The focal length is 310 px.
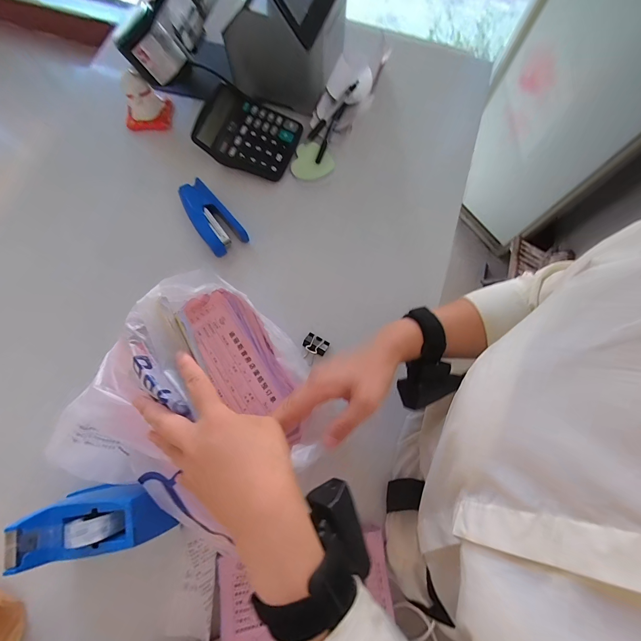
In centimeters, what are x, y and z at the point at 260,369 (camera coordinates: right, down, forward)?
(-7.6, 6.2, 39.3)

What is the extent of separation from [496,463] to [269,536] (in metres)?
0.151

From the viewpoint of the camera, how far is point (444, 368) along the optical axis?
33.2 centimetres

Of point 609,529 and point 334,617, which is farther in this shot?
point 334,617

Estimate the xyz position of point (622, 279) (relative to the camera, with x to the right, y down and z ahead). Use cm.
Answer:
(18.3, -2.5, 19.0)

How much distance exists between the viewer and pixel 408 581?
1.149 ft

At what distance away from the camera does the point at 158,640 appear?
0.333m

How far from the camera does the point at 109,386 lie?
0.317 m

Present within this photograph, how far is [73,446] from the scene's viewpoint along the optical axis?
0.300 meters

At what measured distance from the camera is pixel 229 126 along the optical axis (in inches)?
18.88

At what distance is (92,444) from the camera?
30.1cm

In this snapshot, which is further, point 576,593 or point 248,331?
point 248,331

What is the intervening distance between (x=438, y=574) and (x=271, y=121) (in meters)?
0.603

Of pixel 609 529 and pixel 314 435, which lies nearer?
pixel 609 529

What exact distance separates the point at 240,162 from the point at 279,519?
0.473 m

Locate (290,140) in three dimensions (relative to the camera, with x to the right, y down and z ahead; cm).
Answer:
(-4.7, -28.4, 49.5)

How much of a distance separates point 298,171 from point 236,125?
4.63 inches

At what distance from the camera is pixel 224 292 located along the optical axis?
15.98 inches

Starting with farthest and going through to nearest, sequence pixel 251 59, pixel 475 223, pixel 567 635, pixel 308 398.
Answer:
pixel 475 223, pixel 251 59, pixel 308 398, pixel 567 635

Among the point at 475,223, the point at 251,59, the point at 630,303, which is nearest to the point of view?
the point at 630,303

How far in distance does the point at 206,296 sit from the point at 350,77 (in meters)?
0.460

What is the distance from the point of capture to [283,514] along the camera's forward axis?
0.207 metres

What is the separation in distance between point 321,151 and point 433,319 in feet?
1.101
